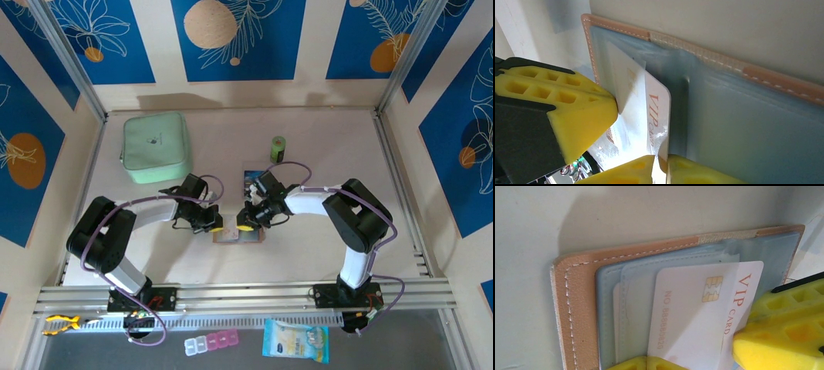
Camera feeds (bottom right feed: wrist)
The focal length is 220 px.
**Point the gripper at the white VIP card located at 687,314: going by the camera picture, up or down?**
Up

**I'm aiming for the white VIP card located at 687,314: left or right from here?**
Right

**In the direction the fingers point, how far is the white VIP card located at 687,314 ahead of the jaws, in cm?**
0.9 centimeters

